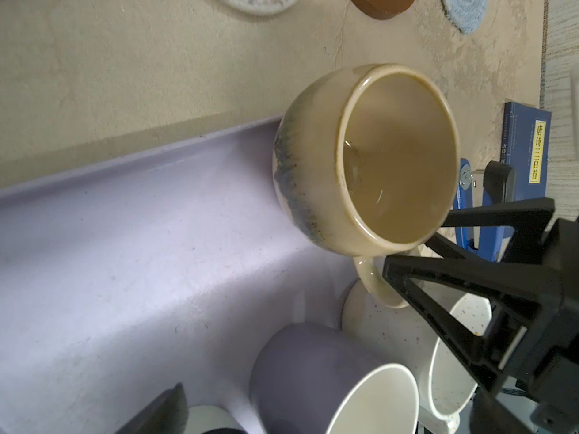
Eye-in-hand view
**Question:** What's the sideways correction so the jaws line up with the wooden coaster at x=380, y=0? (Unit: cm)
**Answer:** Right 3.9 centimetres

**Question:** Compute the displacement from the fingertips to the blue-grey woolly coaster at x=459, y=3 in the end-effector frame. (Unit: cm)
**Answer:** Right 13.4 centimetres; up 15.4 centimetres; forward 31.2 centimetres

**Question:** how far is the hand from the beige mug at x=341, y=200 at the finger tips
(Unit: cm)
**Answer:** Around 7.4 centimetres

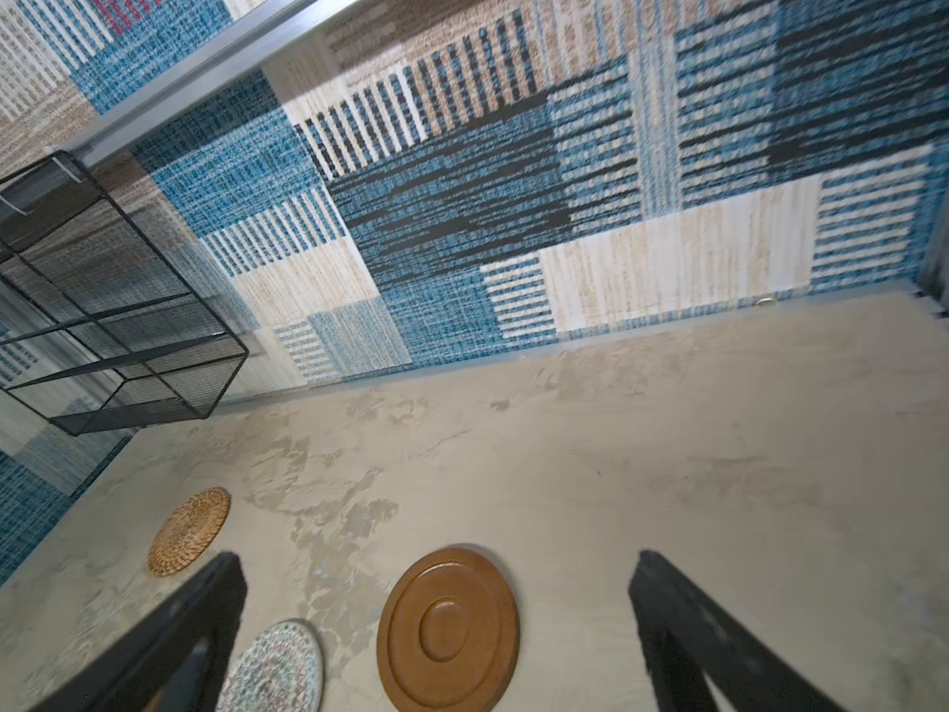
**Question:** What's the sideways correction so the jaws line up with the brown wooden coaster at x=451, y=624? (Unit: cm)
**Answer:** Right 0.8 centimetres

